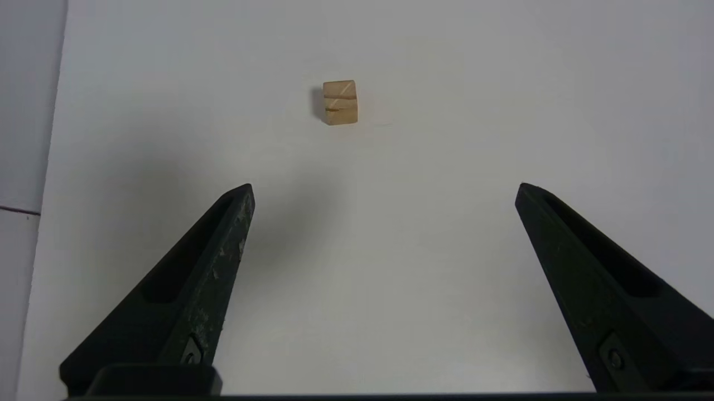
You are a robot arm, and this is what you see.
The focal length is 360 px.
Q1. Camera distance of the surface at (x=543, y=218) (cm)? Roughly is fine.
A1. Approximately 10 cm

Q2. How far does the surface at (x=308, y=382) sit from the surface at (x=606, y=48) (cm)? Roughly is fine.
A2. Approximately 36 cm

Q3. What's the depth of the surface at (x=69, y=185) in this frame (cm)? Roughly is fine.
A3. Approximately 29 cm

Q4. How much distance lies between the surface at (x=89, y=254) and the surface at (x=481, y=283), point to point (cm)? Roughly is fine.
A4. Approximately 31 cm

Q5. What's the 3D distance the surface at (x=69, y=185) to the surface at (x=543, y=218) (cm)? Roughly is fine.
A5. Approximately 35 cm

